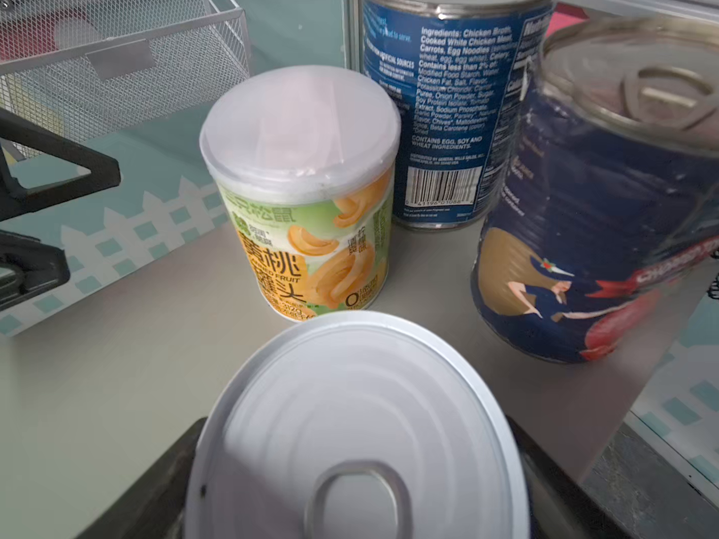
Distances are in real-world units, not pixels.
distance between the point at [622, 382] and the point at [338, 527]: 0.14 m
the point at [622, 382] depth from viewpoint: 0.15 m
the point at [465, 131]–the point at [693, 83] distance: 0.08 m
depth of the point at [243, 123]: 0.12 m
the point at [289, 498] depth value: 0.08 m
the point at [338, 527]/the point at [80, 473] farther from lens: the point at [80, 473]
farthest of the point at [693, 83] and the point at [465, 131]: the point at [465, 131]
